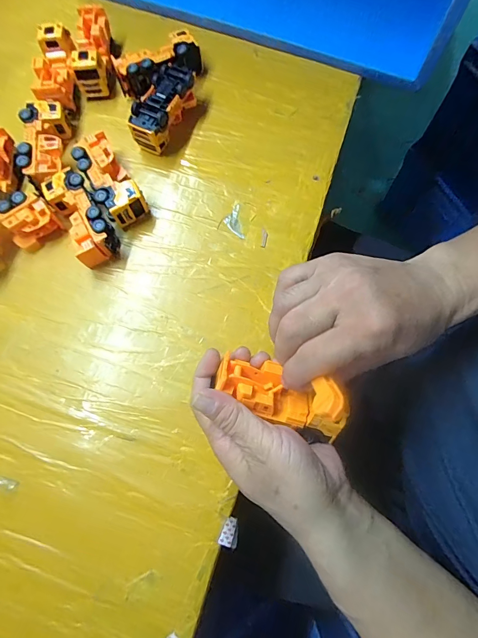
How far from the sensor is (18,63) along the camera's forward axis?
1.534 feet

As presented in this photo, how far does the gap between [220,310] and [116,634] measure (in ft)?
0.951

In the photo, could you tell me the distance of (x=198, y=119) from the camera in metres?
0.429

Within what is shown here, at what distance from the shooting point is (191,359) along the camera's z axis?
350 mm

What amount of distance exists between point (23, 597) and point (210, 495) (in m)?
0.177

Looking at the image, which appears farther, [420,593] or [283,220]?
[283,220]

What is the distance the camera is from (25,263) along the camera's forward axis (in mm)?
385

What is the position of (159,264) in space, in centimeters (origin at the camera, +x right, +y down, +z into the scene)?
(-8.6, -5.9, 37.8)

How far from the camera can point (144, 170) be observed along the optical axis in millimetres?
415

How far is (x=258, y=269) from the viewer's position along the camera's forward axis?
37.2 centimetres

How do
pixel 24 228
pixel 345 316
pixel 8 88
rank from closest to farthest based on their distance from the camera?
pixel 345 316
pixel 24 228
pixel 8 88

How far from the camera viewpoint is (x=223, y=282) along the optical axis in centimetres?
37.0

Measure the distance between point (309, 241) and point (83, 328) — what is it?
0.841 feet

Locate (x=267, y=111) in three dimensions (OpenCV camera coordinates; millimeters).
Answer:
(36, -258, 436)

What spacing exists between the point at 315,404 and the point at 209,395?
2.91 inches

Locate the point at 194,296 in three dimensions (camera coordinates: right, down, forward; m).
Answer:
(-0.047, -0.023, 0.368)

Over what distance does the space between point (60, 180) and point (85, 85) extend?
0.484ft

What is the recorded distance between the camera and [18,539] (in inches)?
12.24

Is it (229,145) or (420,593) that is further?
(229,145)

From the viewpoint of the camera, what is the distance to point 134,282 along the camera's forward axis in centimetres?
37.5

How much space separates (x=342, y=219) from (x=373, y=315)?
1.180m

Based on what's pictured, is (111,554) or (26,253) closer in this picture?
(111,554)

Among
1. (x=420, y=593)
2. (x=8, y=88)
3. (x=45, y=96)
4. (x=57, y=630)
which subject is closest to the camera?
(x=420, y=593)
